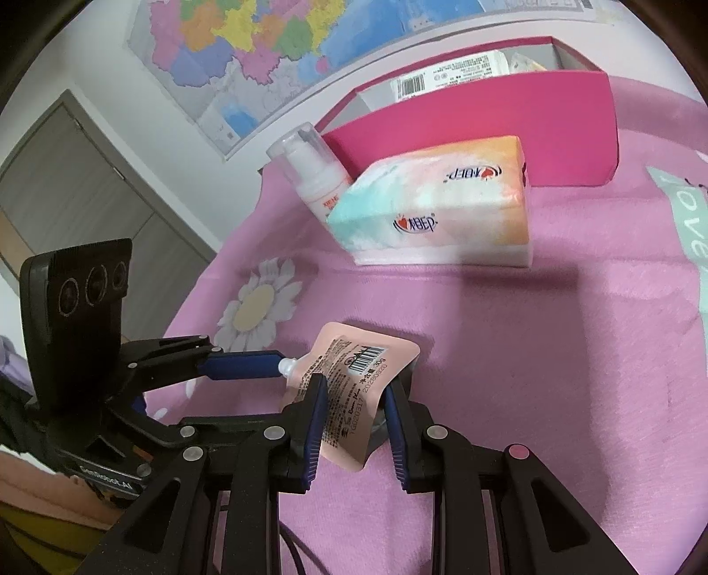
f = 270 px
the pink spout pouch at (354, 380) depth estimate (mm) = 124
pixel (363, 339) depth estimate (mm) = 148
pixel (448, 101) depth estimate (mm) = 135
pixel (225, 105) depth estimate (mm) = 457
